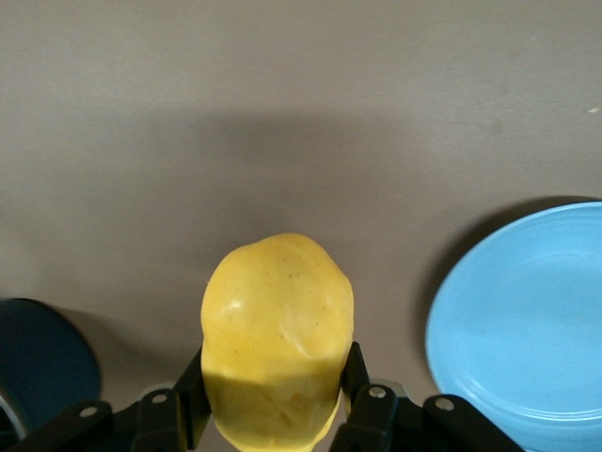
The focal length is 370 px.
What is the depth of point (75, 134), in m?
0.307
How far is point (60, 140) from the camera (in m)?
0.312
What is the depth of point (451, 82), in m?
0.240
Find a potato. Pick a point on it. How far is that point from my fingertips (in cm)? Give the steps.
Where the fingertips would meet: pixel (279, 360), depth: about 16.4 cm
Potato: pixel (278, 339), depth: about 11.4 cm
Ahead = object depth - fingertip depth = 11.4 - 16.4 = -5.0 cm
Right of the fingertips: about 0.3 cm
Down from the fingertips: about -2.5 cm
Straight-line distance = sqrt(ahead^2 + right^2 + down^2) = sqrt((-5.0)^2 + 0.3^2 + (-2.5)^2) = 5.6 cm
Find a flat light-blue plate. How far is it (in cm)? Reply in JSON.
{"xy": [526, 321], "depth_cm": 26.6}
